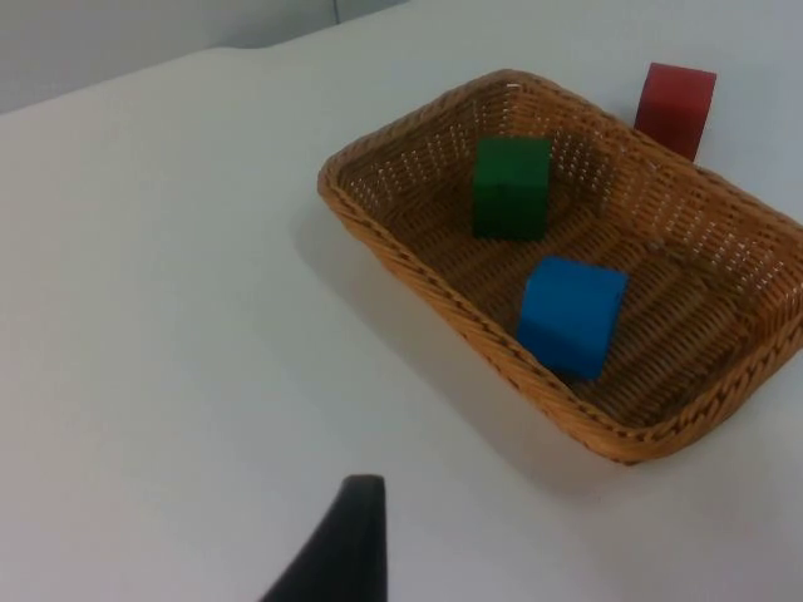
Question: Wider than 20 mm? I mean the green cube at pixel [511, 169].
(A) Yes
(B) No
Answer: A

